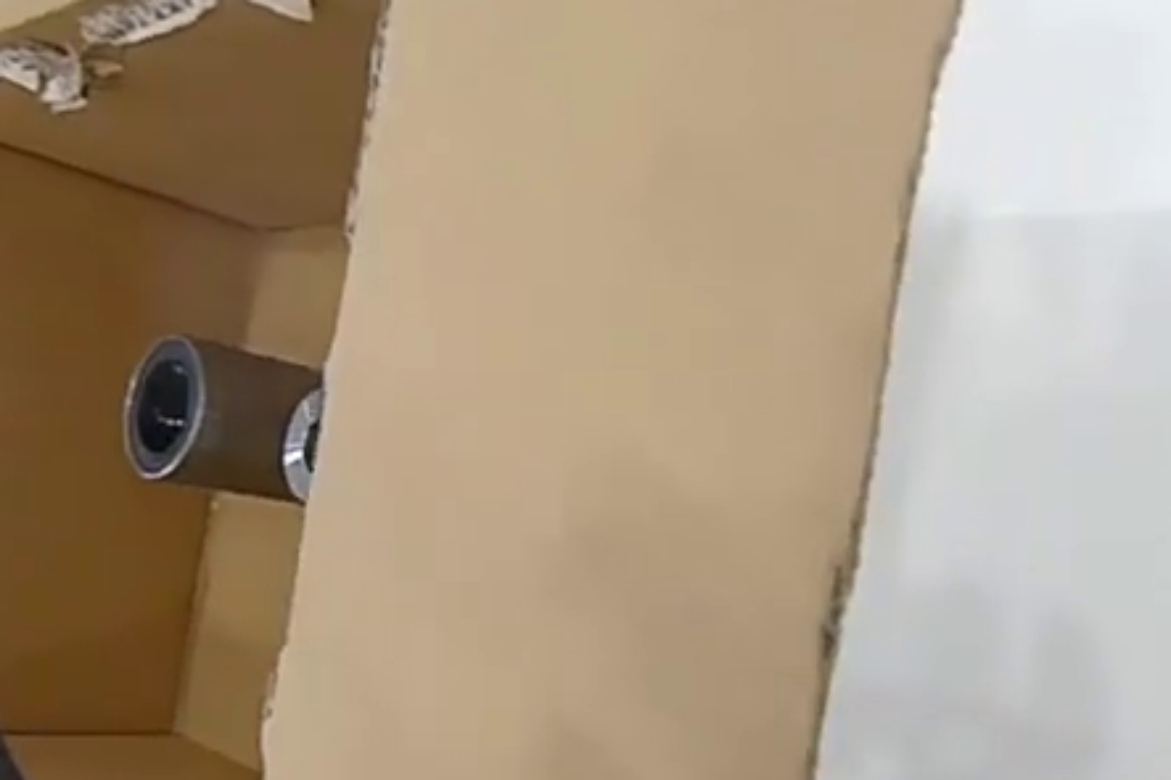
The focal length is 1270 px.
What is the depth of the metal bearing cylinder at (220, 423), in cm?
42.9
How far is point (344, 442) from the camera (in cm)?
21.7
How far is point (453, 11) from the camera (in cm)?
20.9
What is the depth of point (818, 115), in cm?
15.1
